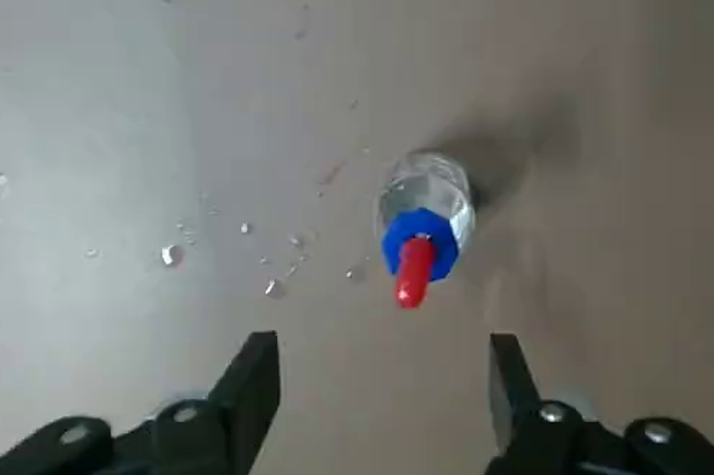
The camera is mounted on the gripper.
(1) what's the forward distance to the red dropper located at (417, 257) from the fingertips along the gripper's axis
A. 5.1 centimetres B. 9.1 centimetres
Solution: B
